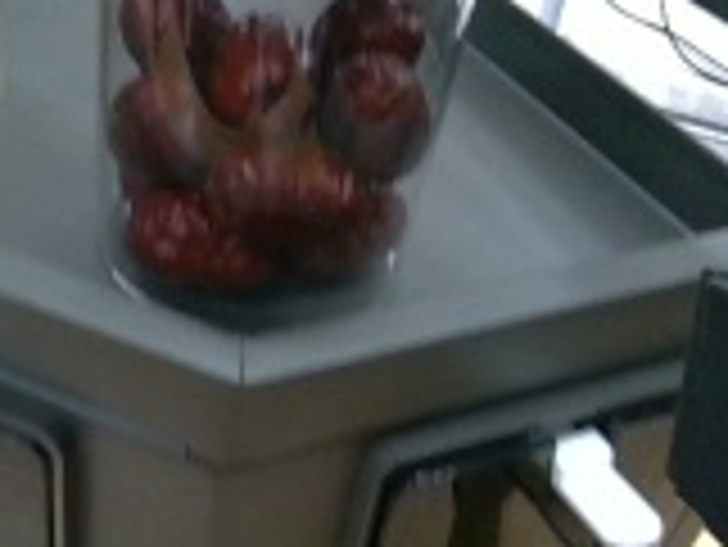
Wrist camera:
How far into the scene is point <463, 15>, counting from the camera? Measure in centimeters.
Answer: around 16.4 cm
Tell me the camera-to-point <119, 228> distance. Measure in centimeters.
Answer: around 18.3 cm
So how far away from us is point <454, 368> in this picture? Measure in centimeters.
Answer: around 17.1 cm
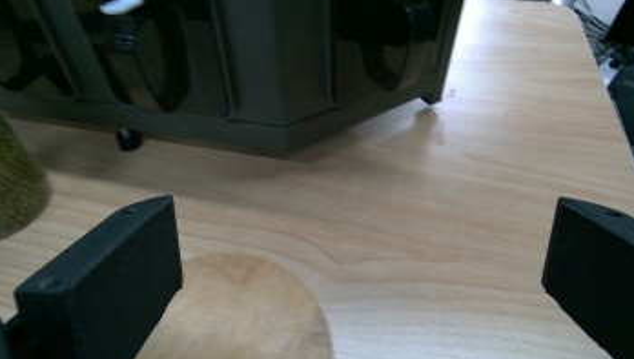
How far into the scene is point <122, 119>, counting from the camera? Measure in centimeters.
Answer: around 27.5 cm
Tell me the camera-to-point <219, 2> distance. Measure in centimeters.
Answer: around 19.5 cm
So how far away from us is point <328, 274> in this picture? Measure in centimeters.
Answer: around 22.2 cm
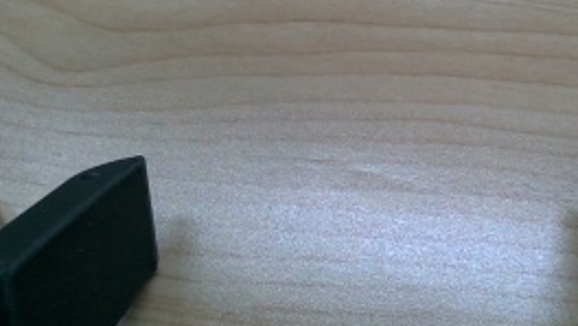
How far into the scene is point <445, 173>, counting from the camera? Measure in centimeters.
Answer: around 10.3 cm
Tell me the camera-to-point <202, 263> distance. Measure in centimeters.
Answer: around 10.1 cm
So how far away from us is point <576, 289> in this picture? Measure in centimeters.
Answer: around 9.0 cm
